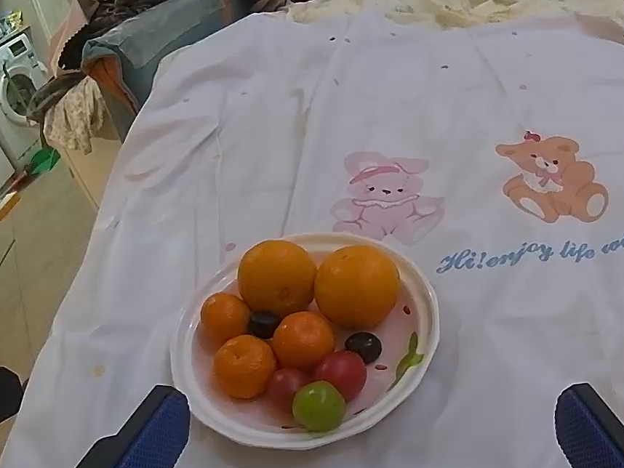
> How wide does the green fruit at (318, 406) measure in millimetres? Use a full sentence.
The green fruit at (318, 406) is roughly 31 millimeters across.
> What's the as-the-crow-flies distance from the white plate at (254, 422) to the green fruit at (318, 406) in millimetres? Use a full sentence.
The actual distance between the white plate at (254, 422) and the green fruit at (318, 406) is close to 56 millimeters.
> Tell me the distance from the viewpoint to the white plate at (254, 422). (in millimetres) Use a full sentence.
The picture puts the white plate at (254, 422) at a depth of 274 millimeters.
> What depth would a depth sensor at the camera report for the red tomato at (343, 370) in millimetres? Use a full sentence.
The red tomato at (343, 370) has a depth from the camera of 282 millimeters.
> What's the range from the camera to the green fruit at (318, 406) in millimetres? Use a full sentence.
The depth at the green fruit at (318, 406) is 251 millimeters.
